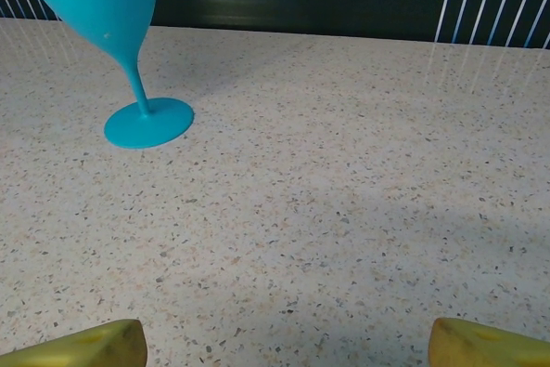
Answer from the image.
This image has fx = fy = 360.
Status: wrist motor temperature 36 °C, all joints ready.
Tool tip moves 52 cm along its heading. Still short of the blue goblet @ (x=122, y=60) afterwards? nope
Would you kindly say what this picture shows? A turquoise goblet stands on a pale speckled surface, with two yellowish gripper fingertips at the bottom corners of the view.
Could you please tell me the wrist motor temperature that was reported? The reported wrist motor temperature is 36 °C.
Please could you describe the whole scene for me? The view looks across a pale, speckled surface that is mostly empty, with a turquoise stemmed goblet near the upper left whose top is cut off by the frame. A dark area with light stripes lies beyond the far edge of the surface. Two yellowish gripper tips reach in from the lower left and lower right corners.
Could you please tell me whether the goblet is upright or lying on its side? It is upright.
